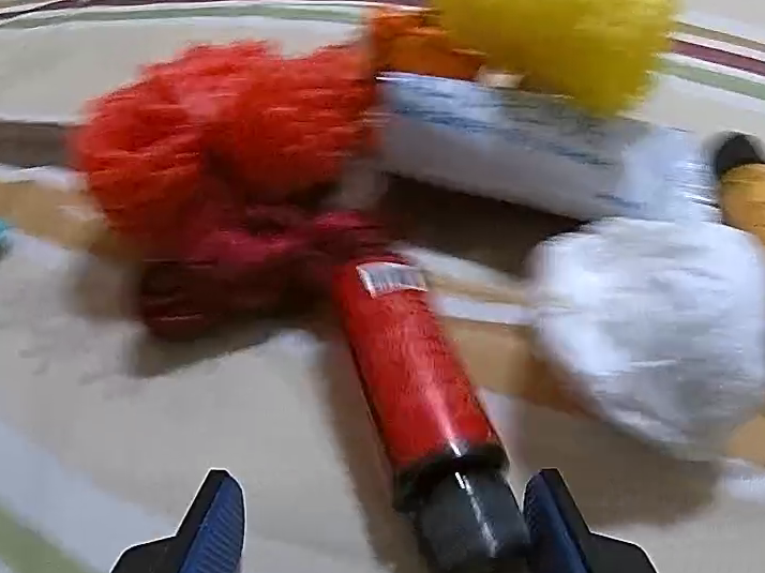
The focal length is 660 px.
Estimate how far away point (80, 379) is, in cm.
15.9
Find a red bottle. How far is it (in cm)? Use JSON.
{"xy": [434, 426], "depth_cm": 11.8}
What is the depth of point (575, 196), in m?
0.162
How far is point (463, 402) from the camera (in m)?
0.123
